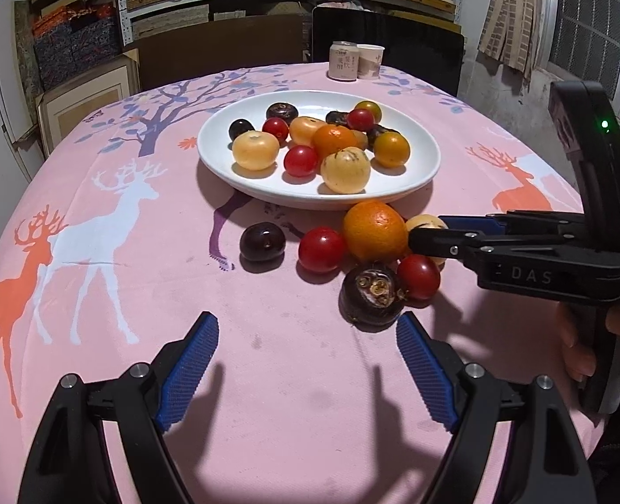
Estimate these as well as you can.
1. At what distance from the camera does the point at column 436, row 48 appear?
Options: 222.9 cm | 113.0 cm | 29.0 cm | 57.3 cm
113.0 cm
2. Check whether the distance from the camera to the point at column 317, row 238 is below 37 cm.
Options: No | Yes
Yes
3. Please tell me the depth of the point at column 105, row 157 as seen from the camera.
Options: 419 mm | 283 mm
283 mm
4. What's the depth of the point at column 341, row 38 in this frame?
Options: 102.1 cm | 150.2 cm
102.1 cm
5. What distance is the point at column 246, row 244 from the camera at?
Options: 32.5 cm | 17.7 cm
17.7 cm
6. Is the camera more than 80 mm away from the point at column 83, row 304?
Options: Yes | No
Yes
